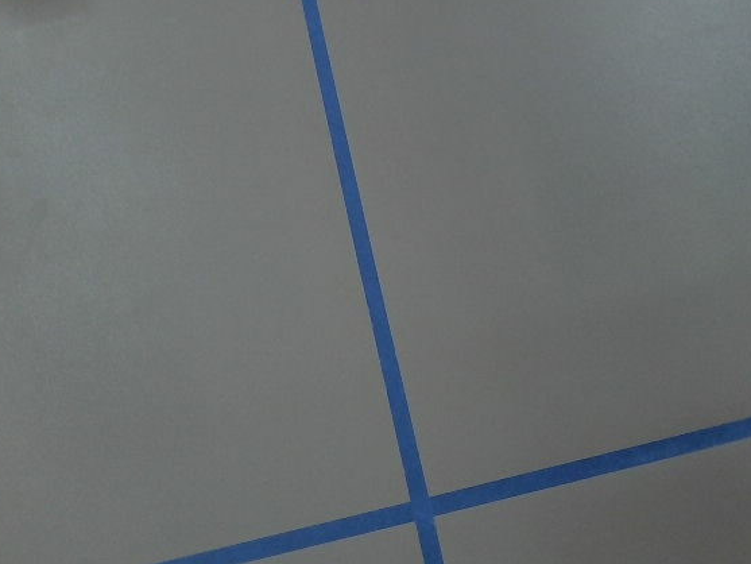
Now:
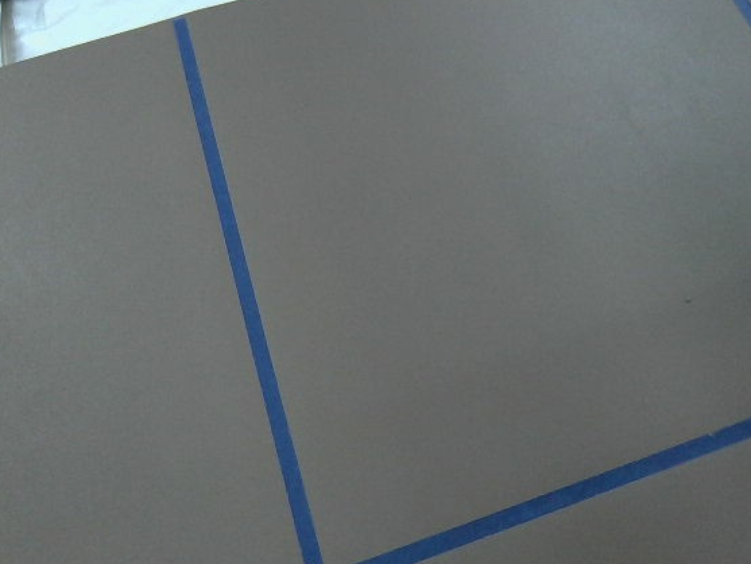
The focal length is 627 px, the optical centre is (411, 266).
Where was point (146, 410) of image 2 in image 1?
[252, 322]
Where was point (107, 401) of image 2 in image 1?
[213, 310]
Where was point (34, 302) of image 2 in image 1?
[143, 207]
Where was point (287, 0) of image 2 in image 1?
out of view
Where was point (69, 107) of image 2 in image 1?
[179, 11]
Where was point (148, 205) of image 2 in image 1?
[258, 116]
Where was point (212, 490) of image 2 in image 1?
[316, 406]
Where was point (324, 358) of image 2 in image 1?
[433, 283]
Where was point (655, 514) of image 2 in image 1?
out of view
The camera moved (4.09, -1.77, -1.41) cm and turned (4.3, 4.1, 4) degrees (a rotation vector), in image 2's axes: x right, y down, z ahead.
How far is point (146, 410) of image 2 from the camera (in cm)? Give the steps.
Match in image 1: (252, 322)
Lens distortion: small
With the camera's turn undone = (252, 322) rotated by (-4.3, -4.1, -4) degrees = (208, 384)
Disparity in x = 208 - 146 = 62 px
Pixels from centre = 208 - 411 = -203 px
Depth = (focal length * move right - pixels from centre * move ahead) / disparity = (627 * 4.09 - (-203) * (-1.41)) / 62 = (2564.43 - 286.23) / 62 = 2278.2 / 62 = 36.7 cm
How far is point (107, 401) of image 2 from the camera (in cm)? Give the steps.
Match in image 1: (213, 310)
Lens distortion: small
With the camera's turn undone = (213, 310) rotated by (-4.3, -4.1, -4) degrees = (166, 375)
Disparity in x = 166 - 107 = 59 px
Pixels from centre = 166 - 411 = -245 px
Depth = (focal length * move right - pixels from centre * move ahead) / disparity = (627 * 4.09 - (-245) * (-1.41)) / 59 = (2564.43 - 345.45) / 59 = 2218.98 / 59 = 37.6 cm
